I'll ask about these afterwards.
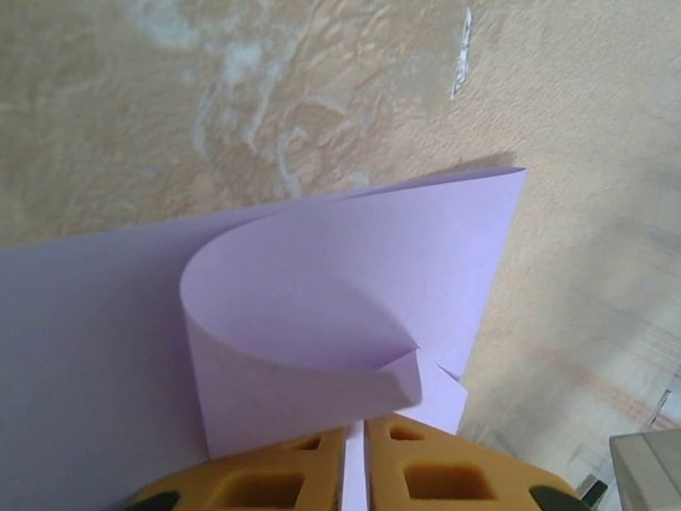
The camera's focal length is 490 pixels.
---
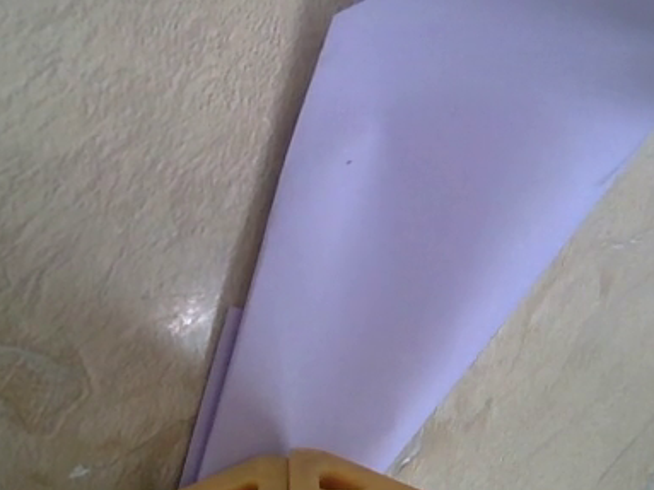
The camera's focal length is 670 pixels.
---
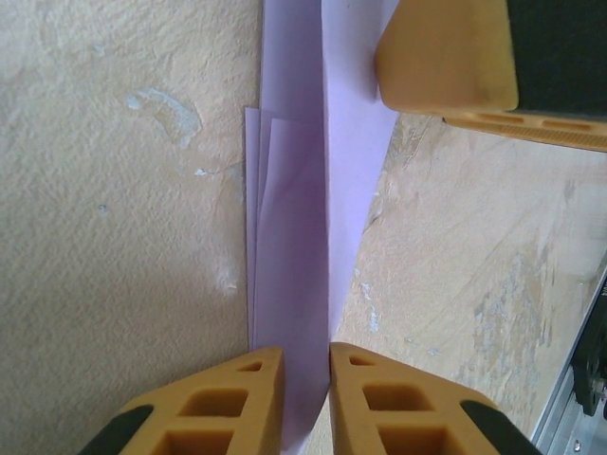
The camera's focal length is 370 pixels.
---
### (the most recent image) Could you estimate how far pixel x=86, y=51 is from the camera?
Pixel x=86, y=51 sits about 6.4 cm away.

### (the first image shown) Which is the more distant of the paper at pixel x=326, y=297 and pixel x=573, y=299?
Pixel x=573, y=299 is the more distant one.

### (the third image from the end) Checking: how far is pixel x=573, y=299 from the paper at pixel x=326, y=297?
Estimated: 11.6 cm.

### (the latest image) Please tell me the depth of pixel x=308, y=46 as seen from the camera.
It's about 9.0 cm away.

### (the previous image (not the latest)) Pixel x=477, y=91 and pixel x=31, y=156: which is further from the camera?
Probably pixel x=477, y=91.

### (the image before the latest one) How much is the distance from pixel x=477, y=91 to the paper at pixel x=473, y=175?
About 1.1 cm.

